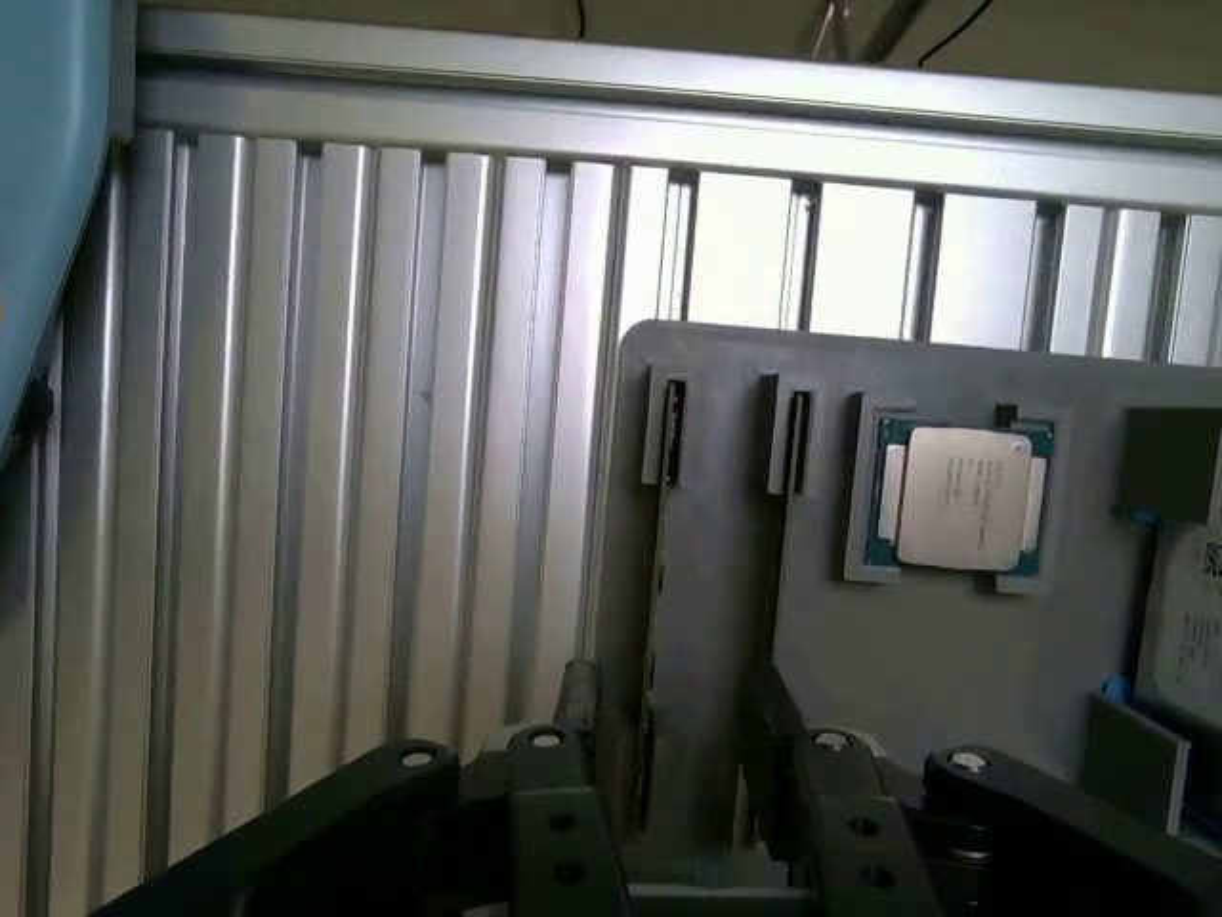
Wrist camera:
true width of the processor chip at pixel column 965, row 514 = 3.8 centimeters
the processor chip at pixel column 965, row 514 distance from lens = 22.5 centimeters
